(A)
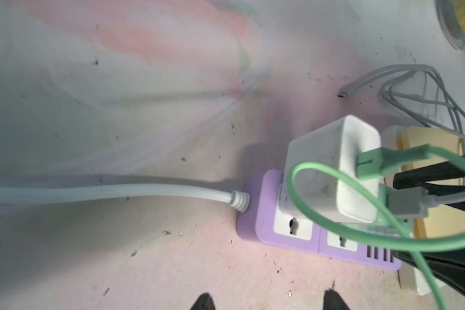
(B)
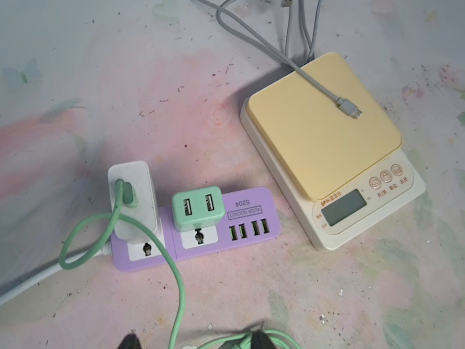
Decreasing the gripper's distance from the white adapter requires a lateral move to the left.
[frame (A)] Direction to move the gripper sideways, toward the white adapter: right.
